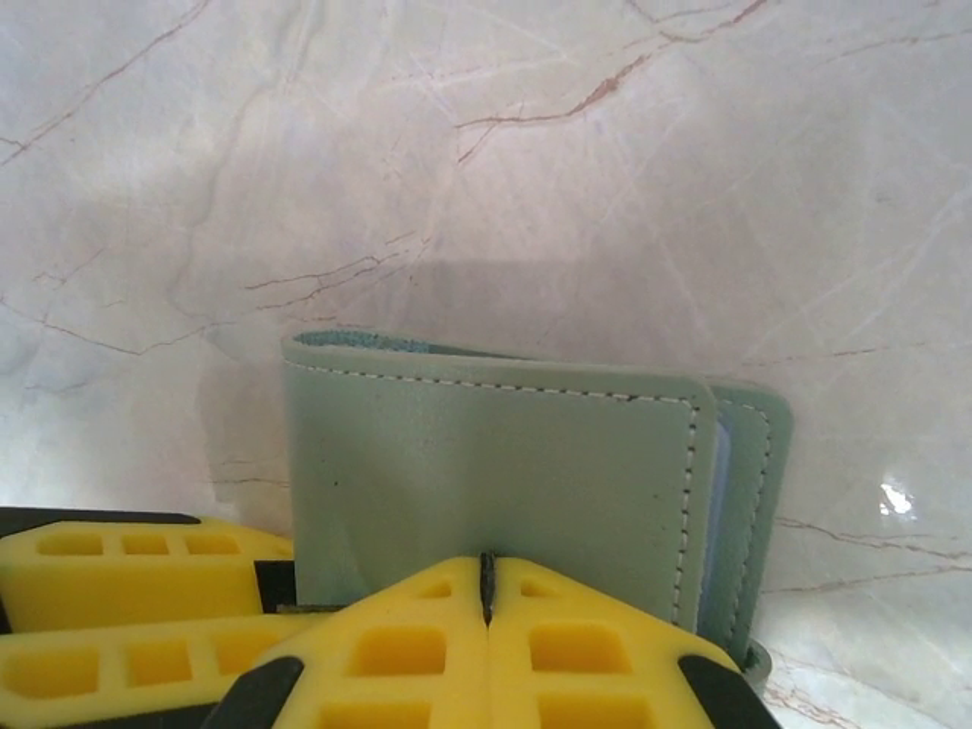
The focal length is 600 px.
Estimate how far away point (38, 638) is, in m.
0.078
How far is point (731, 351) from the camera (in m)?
0.089
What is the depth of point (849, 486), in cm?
8.7
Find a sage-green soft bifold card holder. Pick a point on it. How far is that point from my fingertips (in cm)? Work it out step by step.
Where the fingertips would meet: at (488, 591), depth ≈ 9.3 cm
Sage-green soft bifold card holder: at (629, 479), depth ≈ 8.1 cm
Ahead = object depth - fingertip depth = 8.1 - 9.3 = -1.2 cm
Right of the fingertips ≈ 1.9 cm
Down from the fingertips ≈ -2.0 cm
Distance = √(ahead² + right² + down²) = √((-1.2)² + 1.9² + (-2.0)²) = 3.0 cm
